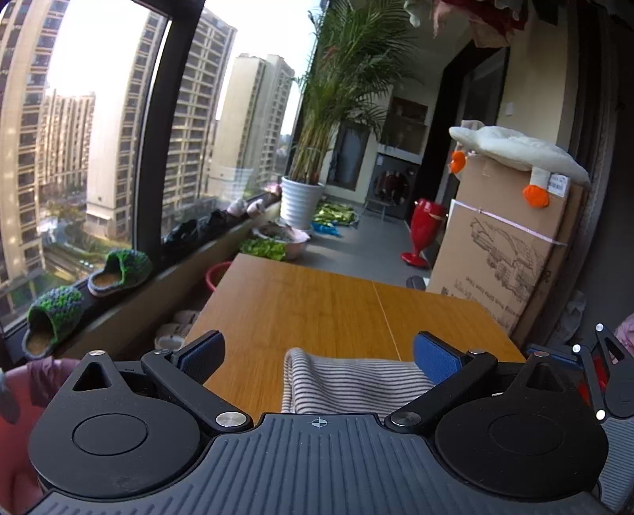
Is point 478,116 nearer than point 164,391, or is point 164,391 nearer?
point 164,391

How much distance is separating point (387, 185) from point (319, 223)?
1634 millimetres

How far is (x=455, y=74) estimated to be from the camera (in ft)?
10.21

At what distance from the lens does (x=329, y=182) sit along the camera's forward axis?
396.9cm

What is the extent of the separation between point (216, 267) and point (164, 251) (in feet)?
0.94

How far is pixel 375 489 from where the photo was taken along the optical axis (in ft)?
0.13

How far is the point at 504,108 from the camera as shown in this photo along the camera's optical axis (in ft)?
4.61

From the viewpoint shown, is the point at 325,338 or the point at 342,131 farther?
the point at 342,131

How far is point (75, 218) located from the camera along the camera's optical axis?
2.131ft

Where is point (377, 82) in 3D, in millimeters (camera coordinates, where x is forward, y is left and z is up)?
(1822, -426, 1285)

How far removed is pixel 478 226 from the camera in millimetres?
945

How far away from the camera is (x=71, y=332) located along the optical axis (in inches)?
21.97

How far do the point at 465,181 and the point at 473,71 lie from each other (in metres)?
3.19

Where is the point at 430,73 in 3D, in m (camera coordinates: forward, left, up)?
(3.303, -1.569, 2.610)

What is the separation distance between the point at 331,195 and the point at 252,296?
3.67 meters

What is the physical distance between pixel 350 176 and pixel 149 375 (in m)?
4.06

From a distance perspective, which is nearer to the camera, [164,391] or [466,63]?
[164,391]

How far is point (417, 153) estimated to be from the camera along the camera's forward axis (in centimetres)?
377.6

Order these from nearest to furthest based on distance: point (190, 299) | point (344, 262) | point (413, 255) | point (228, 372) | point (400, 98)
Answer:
point (228, 372)
point (190, 299)
point (344, 262)
point (413, 255)
point (400, 98)

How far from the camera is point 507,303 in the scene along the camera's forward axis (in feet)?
2.61

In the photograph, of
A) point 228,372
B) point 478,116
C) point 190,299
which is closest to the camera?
point 228,372

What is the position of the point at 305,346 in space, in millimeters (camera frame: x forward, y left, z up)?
(363, 16, -106)

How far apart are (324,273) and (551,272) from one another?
70.8 centimetres
